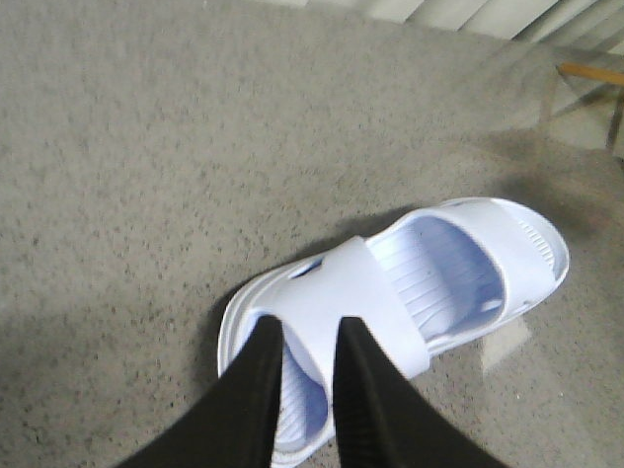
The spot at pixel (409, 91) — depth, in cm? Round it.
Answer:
54cm
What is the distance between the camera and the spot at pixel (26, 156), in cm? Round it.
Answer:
27cm
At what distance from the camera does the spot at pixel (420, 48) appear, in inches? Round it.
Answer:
23in
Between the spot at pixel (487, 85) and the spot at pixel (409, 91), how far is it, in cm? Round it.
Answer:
19cm
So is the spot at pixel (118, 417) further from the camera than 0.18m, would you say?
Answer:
Yes
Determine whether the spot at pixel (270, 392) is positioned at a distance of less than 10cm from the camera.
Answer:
Yes
